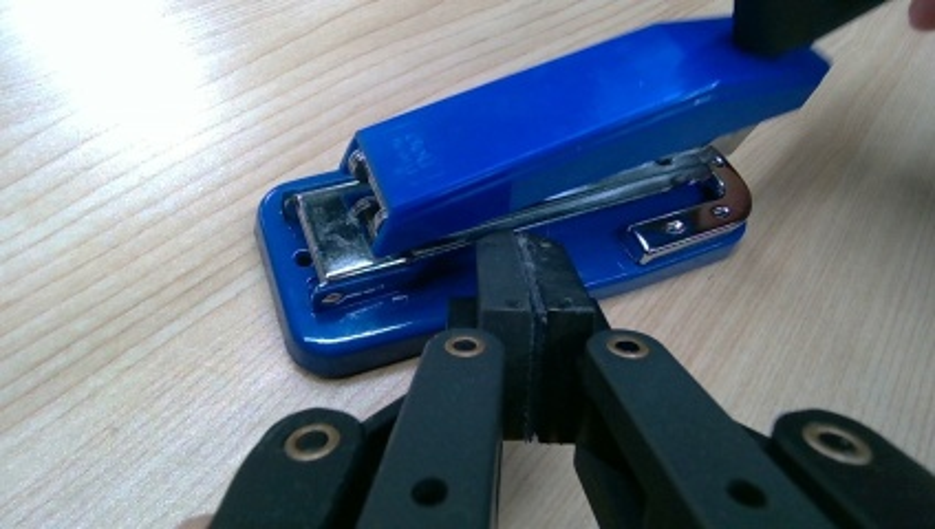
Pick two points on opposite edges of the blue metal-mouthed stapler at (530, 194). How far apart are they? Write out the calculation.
Real size ≈ 12.9 cm
Opposite edges: (272, 283), (806, 100)
Apparent size = √((806 - 272)² + (283 - 100)²) = 564 px
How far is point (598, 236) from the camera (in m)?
0.125
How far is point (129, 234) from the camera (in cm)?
11.5
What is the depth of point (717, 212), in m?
0.132
